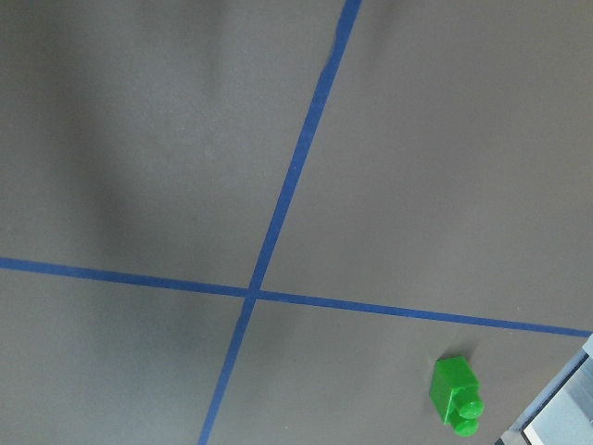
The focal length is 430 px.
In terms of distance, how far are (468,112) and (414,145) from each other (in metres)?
0.04

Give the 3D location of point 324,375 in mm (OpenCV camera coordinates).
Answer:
(28, 159, 443)

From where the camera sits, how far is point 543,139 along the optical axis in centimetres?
33.3

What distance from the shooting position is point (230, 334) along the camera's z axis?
38.8 centimetres

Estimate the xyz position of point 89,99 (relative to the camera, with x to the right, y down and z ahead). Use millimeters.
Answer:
(-127, -74, 260)

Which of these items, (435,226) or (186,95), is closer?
(186,95)

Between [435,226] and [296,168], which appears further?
[435,226]

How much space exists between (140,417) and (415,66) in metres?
0.41

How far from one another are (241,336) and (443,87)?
267 millimetres

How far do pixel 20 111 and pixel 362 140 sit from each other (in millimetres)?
219

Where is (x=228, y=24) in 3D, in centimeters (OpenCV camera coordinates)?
(-4.1, -11.5, 25.1)

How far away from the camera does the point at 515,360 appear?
488 mm

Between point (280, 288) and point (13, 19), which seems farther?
point (280, 288)

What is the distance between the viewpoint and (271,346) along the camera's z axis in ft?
1.33

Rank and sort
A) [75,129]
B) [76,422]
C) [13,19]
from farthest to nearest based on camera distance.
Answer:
1. [76,422]
2. [75,129]
3. [13,19]

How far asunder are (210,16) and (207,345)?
274 mm

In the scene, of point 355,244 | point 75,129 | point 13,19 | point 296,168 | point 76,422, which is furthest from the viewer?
point 76,422

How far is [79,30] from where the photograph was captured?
9.44 inches

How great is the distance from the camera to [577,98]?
0.32 meters

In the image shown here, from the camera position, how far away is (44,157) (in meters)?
0.27

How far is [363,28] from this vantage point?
0.27 meters

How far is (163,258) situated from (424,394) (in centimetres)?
34.4

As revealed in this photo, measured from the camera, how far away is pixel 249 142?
0.29 meters
